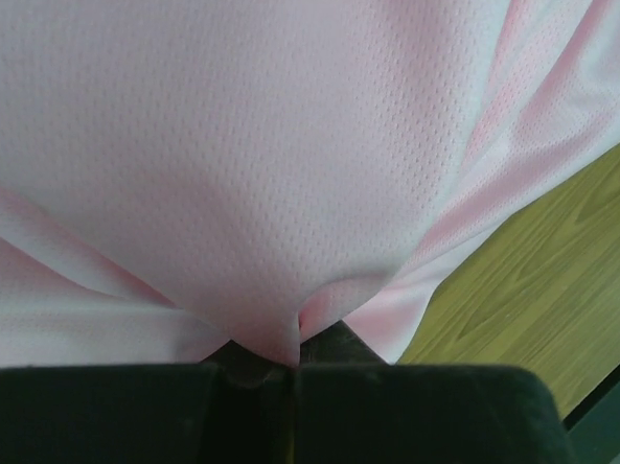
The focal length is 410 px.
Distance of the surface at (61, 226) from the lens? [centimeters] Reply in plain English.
The surface at (61, 226) lies at roughly 10.6 centimeters from the camera.
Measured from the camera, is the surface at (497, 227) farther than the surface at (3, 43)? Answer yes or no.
Yes
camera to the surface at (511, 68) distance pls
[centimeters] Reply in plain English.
The scene depth at the surface at (511, 68) is 13.1 centimeters.
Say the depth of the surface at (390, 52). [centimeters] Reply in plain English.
The distance between the lens and the surface at (390, 52) is 9.9 centimeters.
